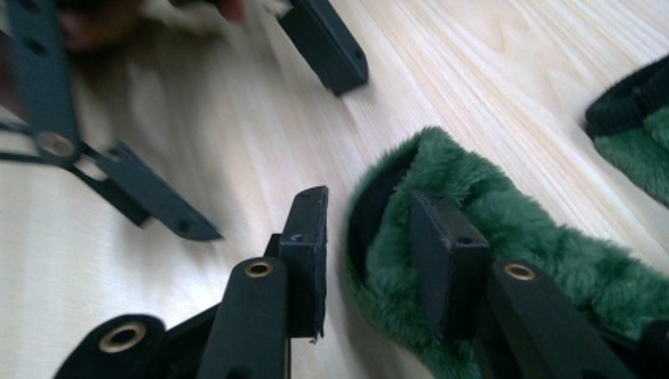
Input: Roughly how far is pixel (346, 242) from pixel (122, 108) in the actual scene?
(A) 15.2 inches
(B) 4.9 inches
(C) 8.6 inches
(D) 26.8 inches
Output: (B)
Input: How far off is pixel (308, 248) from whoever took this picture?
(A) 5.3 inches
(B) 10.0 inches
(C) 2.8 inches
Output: (C)
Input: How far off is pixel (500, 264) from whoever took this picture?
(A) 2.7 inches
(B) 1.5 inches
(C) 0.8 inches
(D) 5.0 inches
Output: (A)
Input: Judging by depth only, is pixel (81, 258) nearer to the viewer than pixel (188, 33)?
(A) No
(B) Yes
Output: (B)
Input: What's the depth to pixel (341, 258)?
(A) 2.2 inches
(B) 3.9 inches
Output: (B)
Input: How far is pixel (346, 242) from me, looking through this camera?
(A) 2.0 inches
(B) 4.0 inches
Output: (B)
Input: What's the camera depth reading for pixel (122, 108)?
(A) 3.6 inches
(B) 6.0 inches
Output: (B)
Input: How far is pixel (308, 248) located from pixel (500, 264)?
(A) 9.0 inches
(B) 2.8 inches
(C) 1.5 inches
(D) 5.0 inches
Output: (C)
